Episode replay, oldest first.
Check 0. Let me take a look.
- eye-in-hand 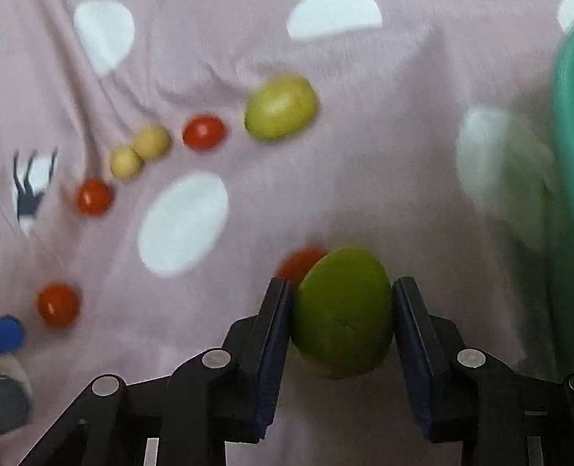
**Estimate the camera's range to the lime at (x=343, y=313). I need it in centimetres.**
10.3

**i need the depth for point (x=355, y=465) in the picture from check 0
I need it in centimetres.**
11.6

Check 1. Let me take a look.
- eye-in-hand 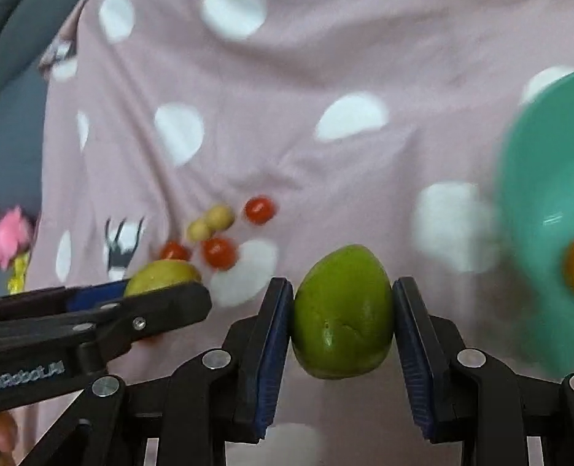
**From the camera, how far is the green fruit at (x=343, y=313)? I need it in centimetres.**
10.3

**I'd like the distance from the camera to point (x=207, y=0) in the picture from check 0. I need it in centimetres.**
25.3

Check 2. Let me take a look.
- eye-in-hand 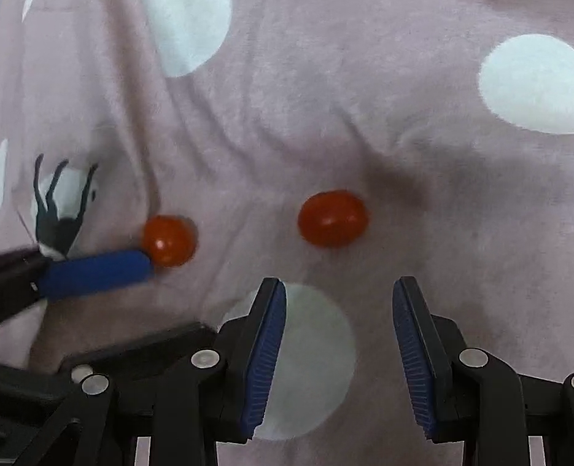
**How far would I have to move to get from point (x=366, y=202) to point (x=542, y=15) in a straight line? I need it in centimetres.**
13.1

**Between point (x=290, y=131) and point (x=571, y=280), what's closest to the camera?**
point (x=571, y=280)

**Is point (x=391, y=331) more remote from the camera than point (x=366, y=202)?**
No

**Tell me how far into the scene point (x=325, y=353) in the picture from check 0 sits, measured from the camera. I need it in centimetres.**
10.3

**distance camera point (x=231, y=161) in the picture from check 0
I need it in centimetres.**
23.7

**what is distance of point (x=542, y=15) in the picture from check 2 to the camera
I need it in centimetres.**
13.0

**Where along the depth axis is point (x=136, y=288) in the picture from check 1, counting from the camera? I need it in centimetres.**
17.3

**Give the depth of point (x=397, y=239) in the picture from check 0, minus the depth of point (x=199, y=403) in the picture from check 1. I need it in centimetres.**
8.8

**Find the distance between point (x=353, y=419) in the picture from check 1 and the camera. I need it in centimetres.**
18.1

